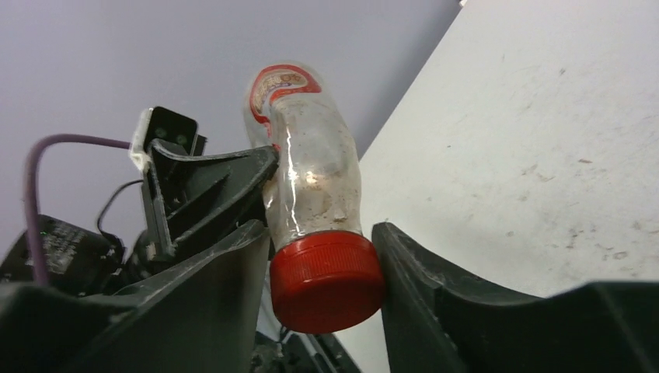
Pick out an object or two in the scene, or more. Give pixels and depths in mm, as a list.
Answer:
- red cap (326, 280): 106 mm

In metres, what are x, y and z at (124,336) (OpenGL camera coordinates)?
(-0.027, -0.020, -0.044)

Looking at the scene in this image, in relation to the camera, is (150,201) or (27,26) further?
(27,26)

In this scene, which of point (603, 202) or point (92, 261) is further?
point (603, 202)

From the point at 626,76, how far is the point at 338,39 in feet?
1.49

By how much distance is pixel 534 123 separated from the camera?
43.5cm

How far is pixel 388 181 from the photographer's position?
23.24 inches

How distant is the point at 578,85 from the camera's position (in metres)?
0.42

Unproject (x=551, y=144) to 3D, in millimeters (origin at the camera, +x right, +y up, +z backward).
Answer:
(270, 50, -402)

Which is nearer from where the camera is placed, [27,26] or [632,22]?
[632,22]

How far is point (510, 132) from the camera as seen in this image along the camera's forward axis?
17.93 inches

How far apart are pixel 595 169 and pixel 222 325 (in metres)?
0.41

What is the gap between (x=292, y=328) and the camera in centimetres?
12.0

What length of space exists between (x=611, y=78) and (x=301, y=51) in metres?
0.47

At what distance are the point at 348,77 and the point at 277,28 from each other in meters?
0.17

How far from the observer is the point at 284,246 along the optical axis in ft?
0.40

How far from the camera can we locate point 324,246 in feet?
0.37

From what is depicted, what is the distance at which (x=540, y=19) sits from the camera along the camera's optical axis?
0.53 meters
